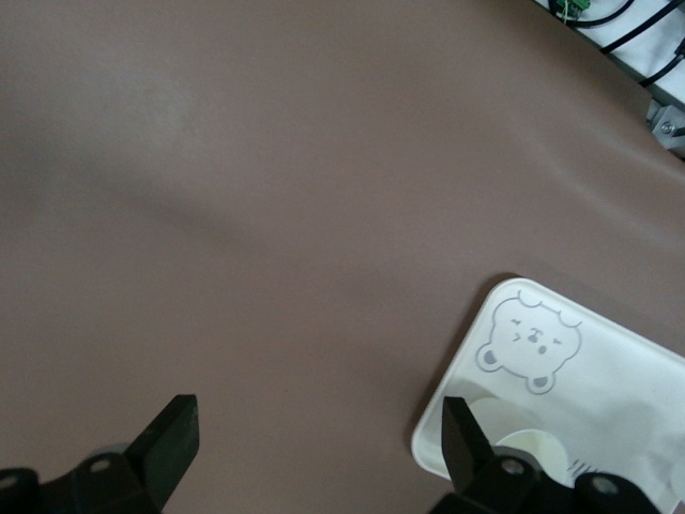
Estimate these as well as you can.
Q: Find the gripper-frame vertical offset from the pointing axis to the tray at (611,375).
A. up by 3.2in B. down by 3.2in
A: B
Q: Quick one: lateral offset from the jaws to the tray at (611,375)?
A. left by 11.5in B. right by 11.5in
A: B
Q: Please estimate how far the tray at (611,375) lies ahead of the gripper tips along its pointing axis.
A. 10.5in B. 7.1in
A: A
